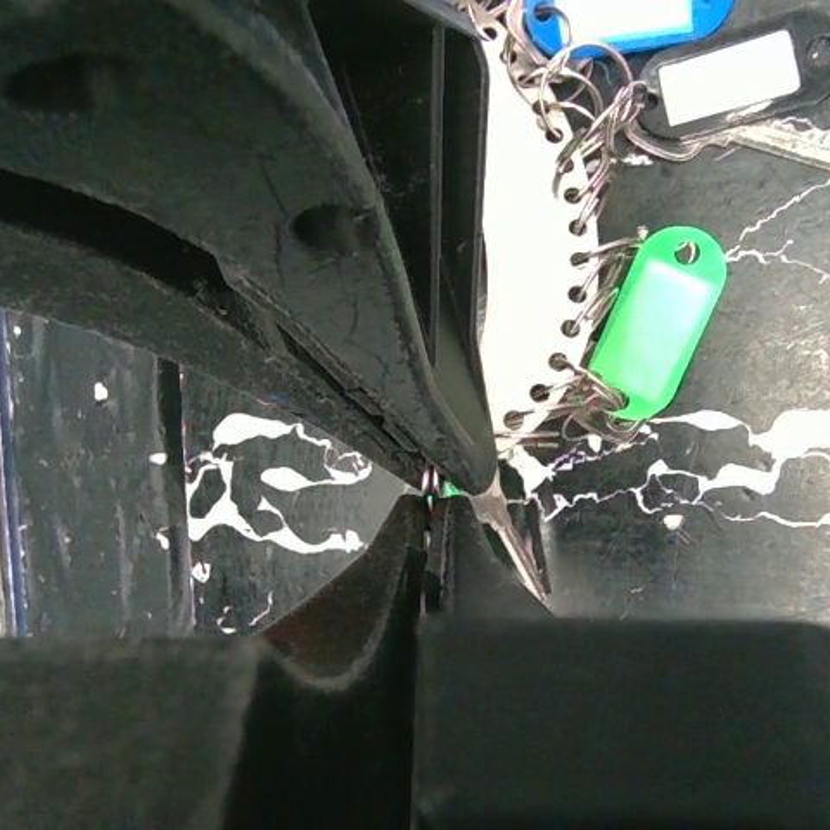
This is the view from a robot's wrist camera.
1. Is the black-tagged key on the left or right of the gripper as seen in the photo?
Right, I think.
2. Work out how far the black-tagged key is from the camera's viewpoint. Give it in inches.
That's 6.8 inches.
